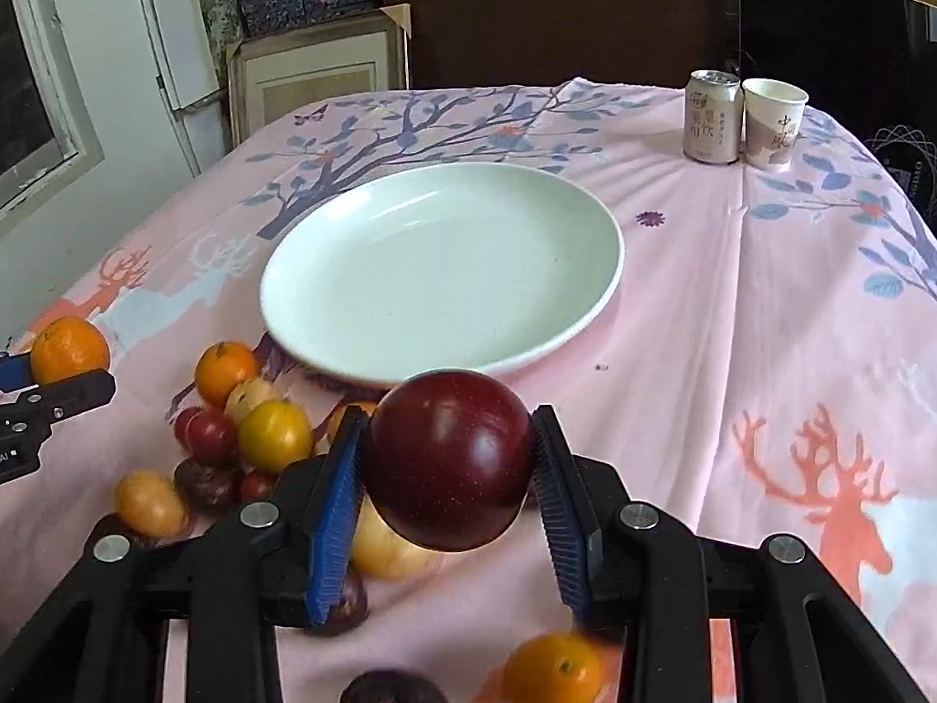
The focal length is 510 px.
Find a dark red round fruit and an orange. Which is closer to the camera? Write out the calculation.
Dark red round fruit: at (449, 456), depth ≈ 9.9 cm
Orange: at (552, 675), depth ≈ 13.6 cm
Comparison: 9.9 < 13.6
Closer: dark red round fruit
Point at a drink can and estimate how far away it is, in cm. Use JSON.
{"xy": [711, 130], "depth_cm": 45.4}
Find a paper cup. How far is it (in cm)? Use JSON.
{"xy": [775, 125], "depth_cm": 41.3}
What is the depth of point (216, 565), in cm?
6.1
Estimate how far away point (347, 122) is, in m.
0.709
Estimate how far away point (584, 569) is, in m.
0.068
